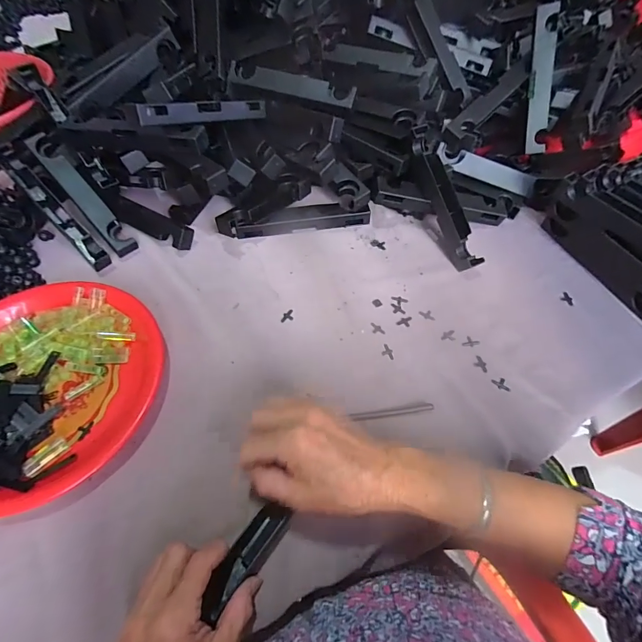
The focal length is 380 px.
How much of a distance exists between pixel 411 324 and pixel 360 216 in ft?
0.632

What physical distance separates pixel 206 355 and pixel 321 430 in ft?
0.726

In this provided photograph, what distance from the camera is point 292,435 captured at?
277mm

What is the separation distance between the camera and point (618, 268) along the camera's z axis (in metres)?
0.487

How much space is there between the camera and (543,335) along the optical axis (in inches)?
18.64

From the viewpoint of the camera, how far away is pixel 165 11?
0.606m

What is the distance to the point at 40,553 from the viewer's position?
13.28 inches

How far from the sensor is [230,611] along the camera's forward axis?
0.957ft

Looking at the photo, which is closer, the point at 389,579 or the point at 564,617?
the point at 564,617

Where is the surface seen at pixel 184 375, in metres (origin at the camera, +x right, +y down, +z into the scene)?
(-0.156, 0.061, 0.437)

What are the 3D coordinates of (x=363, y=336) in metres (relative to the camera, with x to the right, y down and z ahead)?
(0.052, 0.019, 0.472)

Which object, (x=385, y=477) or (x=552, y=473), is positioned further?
(x=552, y=473)

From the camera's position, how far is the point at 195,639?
262 millimetres

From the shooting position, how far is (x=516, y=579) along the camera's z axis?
355mm

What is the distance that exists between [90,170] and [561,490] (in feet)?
2.191

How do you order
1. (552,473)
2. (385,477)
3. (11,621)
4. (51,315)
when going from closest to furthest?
1. (385,477)
2. (11,621)
3. (51,315)
4. (552,473)

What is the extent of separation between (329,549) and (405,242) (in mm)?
399

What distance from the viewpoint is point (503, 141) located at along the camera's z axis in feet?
2.212

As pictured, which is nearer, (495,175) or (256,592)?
(256,592)

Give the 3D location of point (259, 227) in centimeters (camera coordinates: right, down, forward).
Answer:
(-9.0, -13.8, 56.3)

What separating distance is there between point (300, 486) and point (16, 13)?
4.963 feet

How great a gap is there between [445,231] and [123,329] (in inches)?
16.98

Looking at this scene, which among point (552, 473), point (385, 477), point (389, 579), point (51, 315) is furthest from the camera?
point (552, 473)
